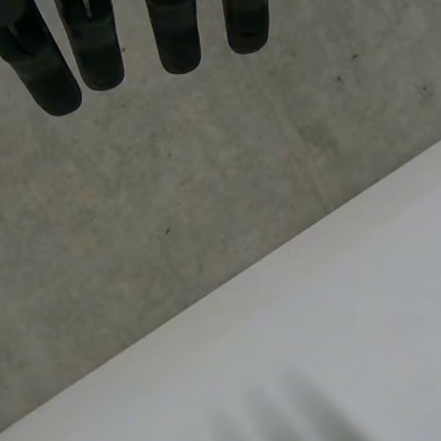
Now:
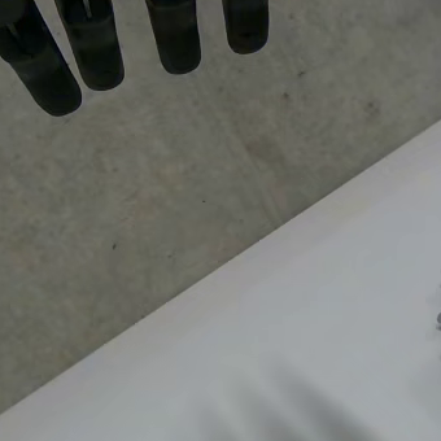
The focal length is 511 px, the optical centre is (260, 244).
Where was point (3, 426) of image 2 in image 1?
[63, 404]
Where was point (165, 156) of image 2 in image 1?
[218, 141]
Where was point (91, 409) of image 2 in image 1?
[153, 390]
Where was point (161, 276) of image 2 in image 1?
[213, 261]
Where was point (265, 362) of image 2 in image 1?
[333, 346]
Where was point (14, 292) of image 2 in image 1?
[72, 275]
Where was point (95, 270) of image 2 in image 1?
[149, 254]
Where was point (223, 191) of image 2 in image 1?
[275, 176]
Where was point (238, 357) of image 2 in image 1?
[303, 341]
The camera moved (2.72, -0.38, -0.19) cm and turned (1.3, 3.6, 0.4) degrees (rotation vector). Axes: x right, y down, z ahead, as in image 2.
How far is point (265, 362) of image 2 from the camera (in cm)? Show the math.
Same point in image 1: (333, 346)
Lens distortion: small
With the camera's turn undone = (333, 346) rotated by (-1.3, -3.6, -0.4) degrees = (302, 357)
Parallax in x = 302 - 265 = 37 px
Pixels from centre = 302 - 260 = 42 px
Depth = (focal length × move right - pixels from centre × move ahead) / parallax = (511 × 2.72 - 42 × (-0.19)) / 37 = (1389.92 - (-7.98)) / 37 = 1397.9 / 37 = 37.8 cm
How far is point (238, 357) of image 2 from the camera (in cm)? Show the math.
Same point in image 1: (303, 341)
Lens distortion: small
With the camera's turn undone = (303, 341) rotated by (-1.3, -3.6, -0.4) degrees = (272, 353)
Parallax in x = 272 - 238 = 34 px
Pixels from centre = 272 - 260 = 12 px
Depth = (focal length × move right - pixels from centre × move ahead) / parallax = (511 × 2.72 - 12 × (-0.19)) / 34 = (1389.92 - (-2.28)) / 34 = 1392.2 / 34 = 40.9 cm
